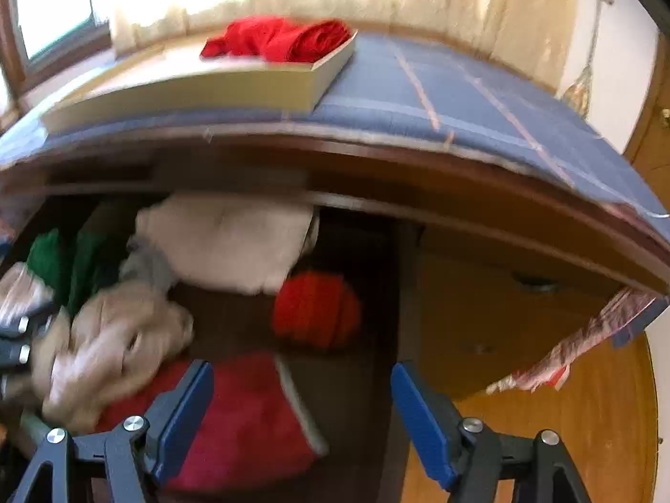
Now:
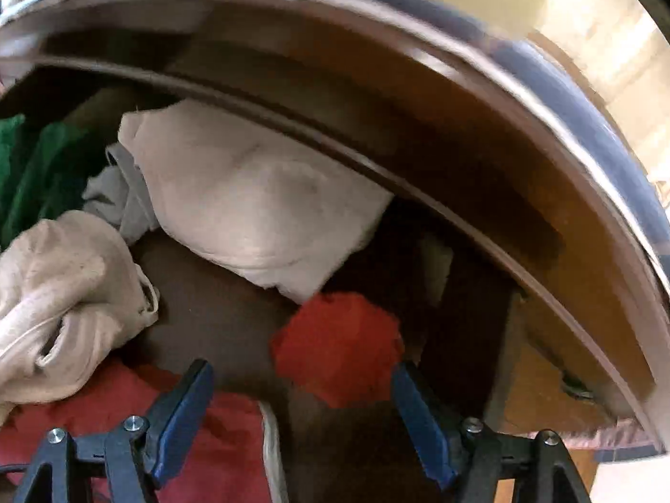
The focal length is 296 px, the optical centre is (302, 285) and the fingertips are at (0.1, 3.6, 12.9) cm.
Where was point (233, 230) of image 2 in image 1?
[226, 264]
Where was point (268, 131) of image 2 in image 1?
[229, 200]
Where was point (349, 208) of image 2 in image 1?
[294, 226]
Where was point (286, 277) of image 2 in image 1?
[265, 282]
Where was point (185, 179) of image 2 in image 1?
[189, 242]
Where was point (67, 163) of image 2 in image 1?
[102, 256]
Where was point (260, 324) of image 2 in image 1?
[259, 316]
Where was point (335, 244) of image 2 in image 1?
[290, 251]
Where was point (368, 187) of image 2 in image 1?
[301, 211]
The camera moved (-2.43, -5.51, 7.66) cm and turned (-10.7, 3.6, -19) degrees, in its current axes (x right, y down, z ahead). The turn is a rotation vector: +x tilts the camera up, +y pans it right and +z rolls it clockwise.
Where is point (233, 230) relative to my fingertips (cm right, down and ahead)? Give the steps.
In image 1: (226, 264)
Lens distortion: small
Corrected for the turn = (226, 264) rotated by (10.7, -3.6, 19) degrees = (224, 179)
Parallax in y = 179 - 230 = -51 px
Pixels from centre = 179 - 285 = -106 px
Depth = (focal length * move down - pixels from centre * move ahead) / parallax = (296 * (-5.51) - (-106) * 7.66) / (-51) = (-1630.96 - (-811.96)) / (-51) = -819 / (-51) = 16.1 cm
Right of the camera = (x - centre x) * depth / focal length = (233 - 302) * 16.1 / 296 = -3.8 cm
Down from the camera = (y - centre y) * depth / focal length = (230 - 285) * 16.1 / 296 = -3.0 cm
From the fingertips = (right, down, depth) - fingertips = (-3.8, -3.0, 16.1) - (0.1, 3.6, 12.9) = (-3.9, -6.6, 3.2) cm
Between the fingers? no
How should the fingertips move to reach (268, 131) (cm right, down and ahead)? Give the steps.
In image 1: (229, 200)
Lens distortion: too large to triangulate
Estimated depth ~ 15.8 cm
Right of the camera ~ -2.0 cm
Down from the camera ~ -9.1 cm
From the fingertips = (right, down, depth) - fingertips = (-2.0, -9.1, 15.8) - (0.1, 3.6, 12.9) = (-2.1, -12.7, 2.9) cm
Between the fingers? no
